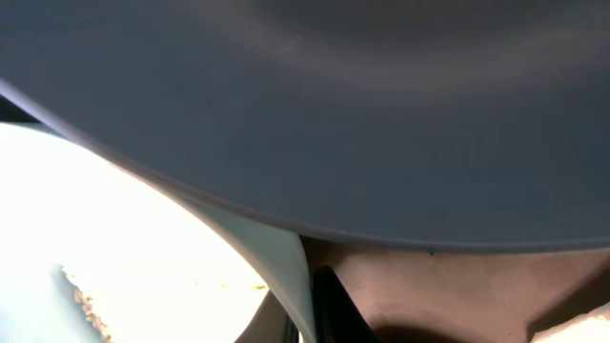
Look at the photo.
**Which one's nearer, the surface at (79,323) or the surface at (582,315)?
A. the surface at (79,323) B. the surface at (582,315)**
B

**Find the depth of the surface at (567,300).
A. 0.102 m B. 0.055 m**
A

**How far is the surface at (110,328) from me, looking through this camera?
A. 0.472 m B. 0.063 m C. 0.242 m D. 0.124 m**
D

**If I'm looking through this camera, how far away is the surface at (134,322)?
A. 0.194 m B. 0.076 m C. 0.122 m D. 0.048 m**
C

